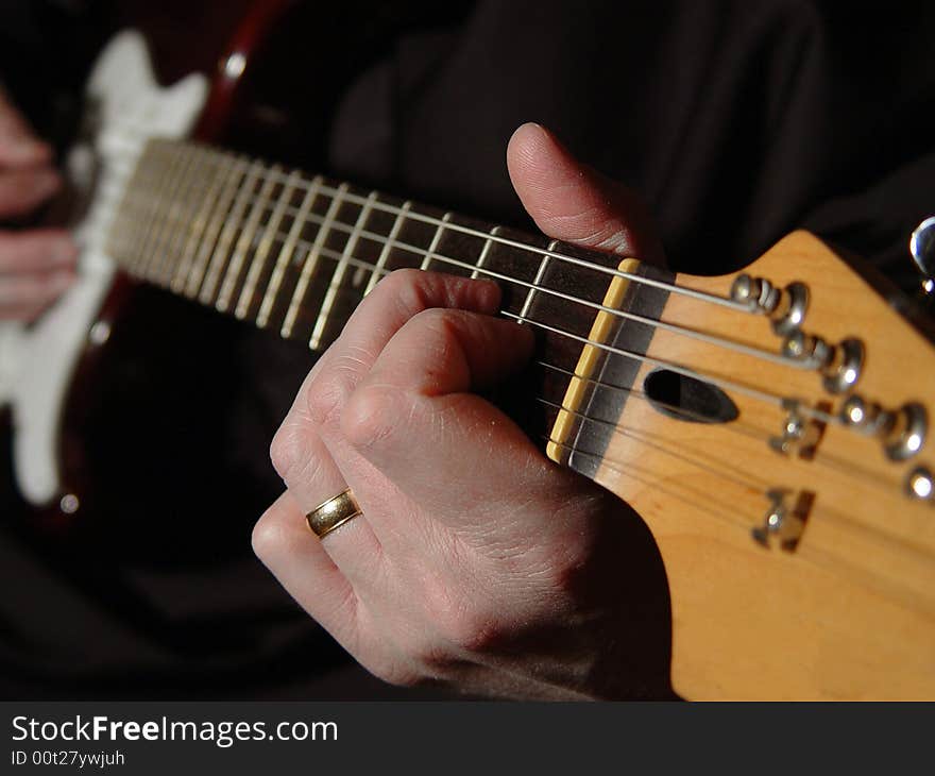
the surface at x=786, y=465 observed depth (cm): 26
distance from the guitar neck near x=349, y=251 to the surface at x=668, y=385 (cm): 11
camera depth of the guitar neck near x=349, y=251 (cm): 36
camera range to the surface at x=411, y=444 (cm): 29
